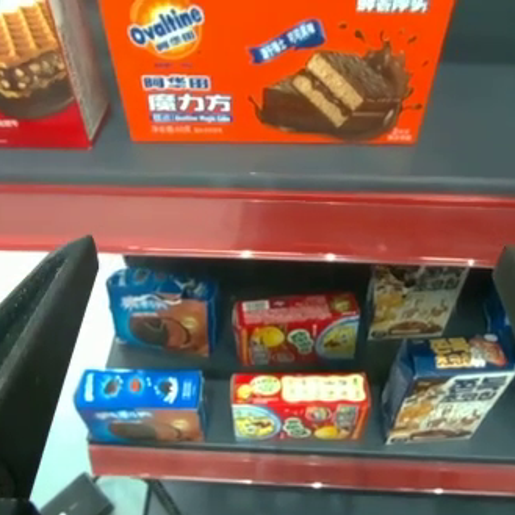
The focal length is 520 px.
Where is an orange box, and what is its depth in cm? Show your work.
Pixel: (306, 71)
Edges: (116, 72), (434, 72)
Apparent size = 434 - 116 = 318 px
Actual size ≈ 16.8 cm
Distance from the camera = focal length · actual size / apparent size = 520 · 16.8 / 318 = 27.5 cm
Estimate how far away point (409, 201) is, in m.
0.283
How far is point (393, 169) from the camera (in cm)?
29.2
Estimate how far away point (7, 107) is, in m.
0.287
